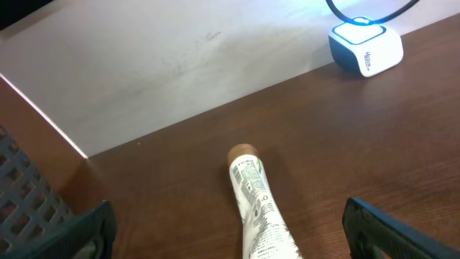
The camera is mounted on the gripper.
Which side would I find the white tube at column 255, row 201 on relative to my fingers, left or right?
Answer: Right
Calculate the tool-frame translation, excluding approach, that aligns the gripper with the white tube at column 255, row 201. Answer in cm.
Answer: Right 2.8 cm, then down 11.7 cm
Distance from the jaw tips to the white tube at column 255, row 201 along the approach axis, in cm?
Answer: 13.1 cm
